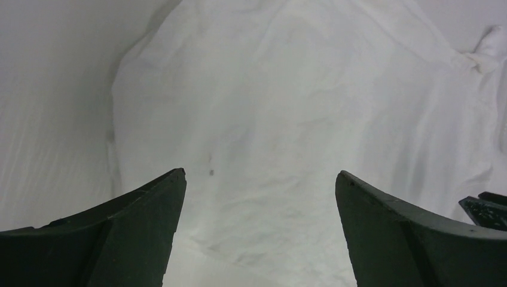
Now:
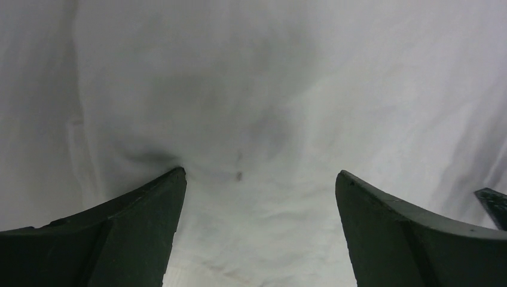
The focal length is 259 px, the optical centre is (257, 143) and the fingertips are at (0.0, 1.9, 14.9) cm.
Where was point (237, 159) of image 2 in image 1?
[209, 159]
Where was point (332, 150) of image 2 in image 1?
[276, 152]
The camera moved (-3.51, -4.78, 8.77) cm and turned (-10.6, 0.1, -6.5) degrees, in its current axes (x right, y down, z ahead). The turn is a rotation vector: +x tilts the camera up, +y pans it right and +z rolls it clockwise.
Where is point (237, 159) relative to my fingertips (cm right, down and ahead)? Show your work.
Match in image 1: (209, 159)
Lens distortion: small
Without the rotation = (209, 159) rotated by (10.6, -0.1, 6.5) degrees = (209, 105)
Parallax in y = 105 - 159 = -54 px
Pixels from centre = 105 - 143 = -38 px
Depth = (focal length * move down - pixels from centre * move ahead) / parallax = (259 * (-4.78) - (-38) * 8.77) / (-54) = (-1238.02 - (-333.26)) / (-54) = -904.76 / (-54) = 16.8 cm
Right of the camera = (x - centre x) * depth / focal length = (237 - 257) * 16.8 / 259 = -1.3 cm
Down from the camera = (y - centre y) * depth / focal length = (159 - 143) * 16.8 / 259 = 1.0 cm
From the fingertips = (right, down, depth) - fingertips = (-1.3, 1.0, 16.8) - (0.0, 1.9, 14.9) = (-1.3, -0.9, 1.9) cm
Between the fingers? no
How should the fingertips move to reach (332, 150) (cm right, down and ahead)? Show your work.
Match in image 1: (276, 152)
Lens distortion: small
Without the rotation = (276, 152) rotated by (10.6, -0.1, 6.5) degrees = (277, 106)
Parallax in x = 277 - 332 = -55 px
Pixels from centre = 277 - 257 = 20 px
Depth = (focal length * move right - pixels from centre * move ahead) / parallax = (259 * (-3.51) - 20 * 8.77) / (-55) = (-909.09 - 175.4) / (-55) = -1084.49 / (-55) = 19.7 cm
Right of the camera = (x - centre x) * depth / focal length = (332 - 257) * 19.7 / 259 = 5.7 cm
Down from the camera = (y - centre y) * depth / focal length = (150 - 143) * 19.7 / 259 = 0.5 cm
From the fingertips = (right, down, depth) - fingertips = (5.7, 0.5, 19.7) - (0.0, 1.9, 14.9) = (5.7, -1.4, 4.8) cm
Between the fingers? no
